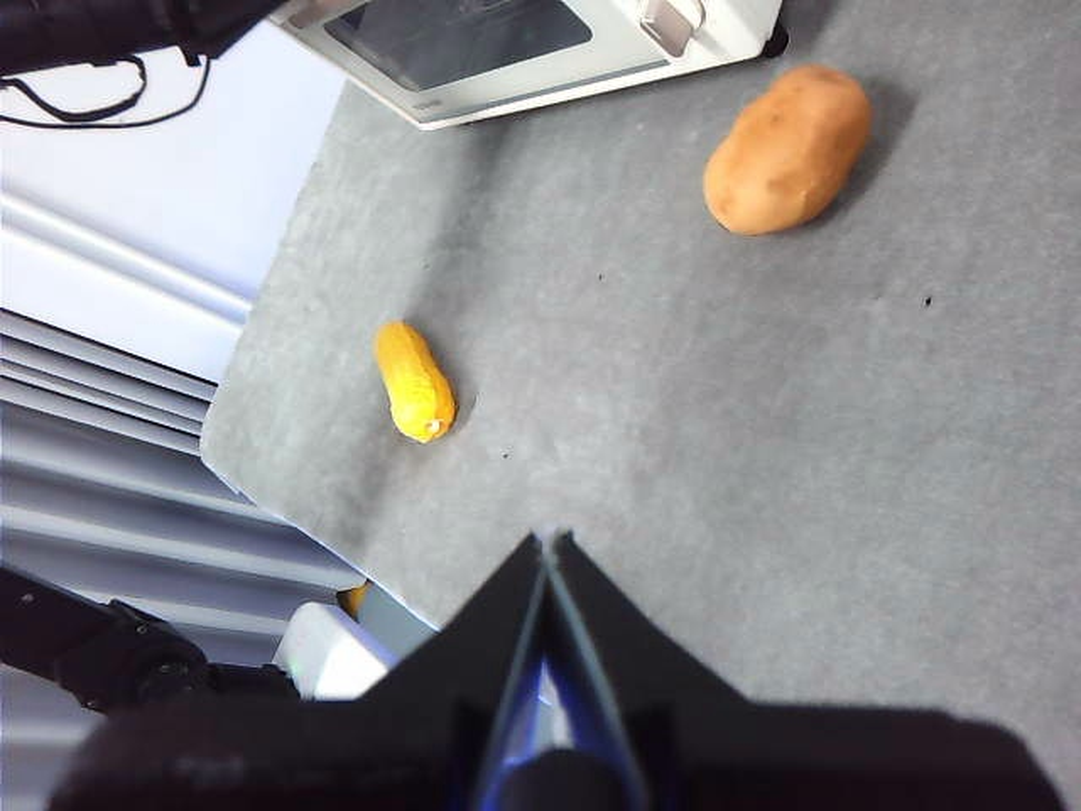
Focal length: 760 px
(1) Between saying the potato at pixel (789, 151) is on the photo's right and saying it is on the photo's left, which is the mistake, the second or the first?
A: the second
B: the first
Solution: A
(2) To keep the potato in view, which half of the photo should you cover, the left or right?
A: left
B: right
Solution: A
